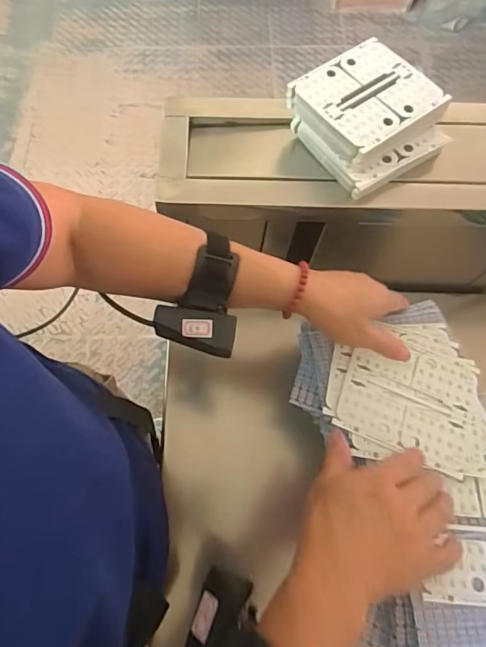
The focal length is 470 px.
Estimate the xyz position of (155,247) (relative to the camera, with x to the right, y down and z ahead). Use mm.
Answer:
(-74, -68, 380)

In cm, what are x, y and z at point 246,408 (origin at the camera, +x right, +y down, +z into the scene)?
(0.0, 11.4, 73.9)

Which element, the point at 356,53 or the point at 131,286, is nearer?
the point at 131,286

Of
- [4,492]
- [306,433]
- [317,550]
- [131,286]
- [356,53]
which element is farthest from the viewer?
[306,433]

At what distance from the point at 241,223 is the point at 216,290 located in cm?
11.5

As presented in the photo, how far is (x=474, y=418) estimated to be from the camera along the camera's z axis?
470mm

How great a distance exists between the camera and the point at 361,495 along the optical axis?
372mm

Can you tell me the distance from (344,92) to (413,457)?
33.2 centimetres

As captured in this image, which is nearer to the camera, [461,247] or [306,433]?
[461,247]

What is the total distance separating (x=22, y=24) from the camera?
6.083ft

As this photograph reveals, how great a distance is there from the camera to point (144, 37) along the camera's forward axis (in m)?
1.80

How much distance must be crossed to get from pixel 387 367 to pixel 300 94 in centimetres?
27.9

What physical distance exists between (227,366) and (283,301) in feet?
1.22

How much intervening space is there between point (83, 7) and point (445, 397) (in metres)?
2.22

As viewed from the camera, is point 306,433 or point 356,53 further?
point 306,433

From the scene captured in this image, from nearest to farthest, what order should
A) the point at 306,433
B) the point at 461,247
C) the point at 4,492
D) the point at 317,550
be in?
the point at 4,492
the point at 317,550
the point at 461,247
the point at 306,433

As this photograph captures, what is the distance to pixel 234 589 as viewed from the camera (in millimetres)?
369

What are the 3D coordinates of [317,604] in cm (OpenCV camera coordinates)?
(4.5, 17.0, 33.8)

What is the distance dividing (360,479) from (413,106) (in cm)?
33.2

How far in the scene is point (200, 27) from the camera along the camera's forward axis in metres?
1.84

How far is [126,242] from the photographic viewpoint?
0.38m

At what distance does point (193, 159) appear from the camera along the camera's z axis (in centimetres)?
51.4

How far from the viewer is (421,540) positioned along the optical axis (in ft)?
1.25
